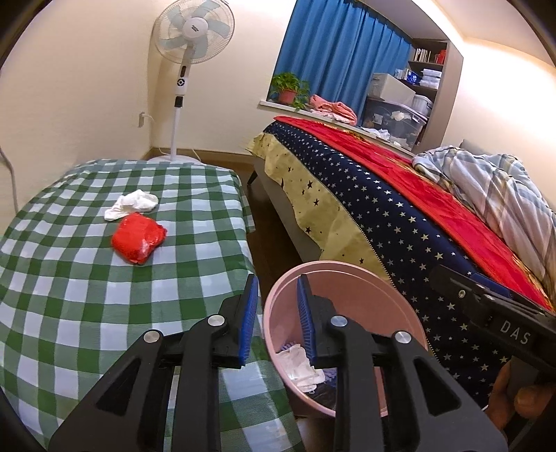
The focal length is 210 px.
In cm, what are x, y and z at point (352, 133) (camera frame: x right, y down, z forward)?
(44.4, -56.4, 115.0)

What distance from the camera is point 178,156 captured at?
4.272ft

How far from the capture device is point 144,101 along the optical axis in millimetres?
897

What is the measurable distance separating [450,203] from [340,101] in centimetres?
216.5

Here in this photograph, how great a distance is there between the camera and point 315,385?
0.307 m

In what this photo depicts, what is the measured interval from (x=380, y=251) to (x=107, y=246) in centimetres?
44.2

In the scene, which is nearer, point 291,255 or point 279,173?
point 279,173

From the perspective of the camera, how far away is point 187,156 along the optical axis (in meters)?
1.324

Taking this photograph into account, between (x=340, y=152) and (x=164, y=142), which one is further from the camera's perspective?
(x=164, y=142)

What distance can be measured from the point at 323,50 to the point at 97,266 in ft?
8.243

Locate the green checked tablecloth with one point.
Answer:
[70, 278]

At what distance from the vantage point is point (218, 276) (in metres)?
0.242

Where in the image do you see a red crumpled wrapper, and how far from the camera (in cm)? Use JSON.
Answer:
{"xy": [138, 238], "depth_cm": 22.9}

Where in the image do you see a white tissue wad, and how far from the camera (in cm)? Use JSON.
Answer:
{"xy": [133, 205], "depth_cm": 29.2}

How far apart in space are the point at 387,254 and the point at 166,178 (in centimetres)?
46.9

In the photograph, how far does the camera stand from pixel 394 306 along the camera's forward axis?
309 millimetres

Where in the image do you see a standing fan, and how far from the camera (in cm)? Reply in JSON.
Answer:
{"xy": [189, 56], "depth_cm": 82.9}

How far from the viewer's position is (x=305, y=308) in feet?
0.290

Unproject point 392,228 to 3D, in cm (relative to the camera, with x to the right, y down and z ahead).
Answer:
(19.9, 0.2, 33.9)

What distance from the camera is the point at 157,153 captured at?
4.098 feet

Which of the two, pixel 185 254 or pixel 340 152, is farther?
pixel 340 152
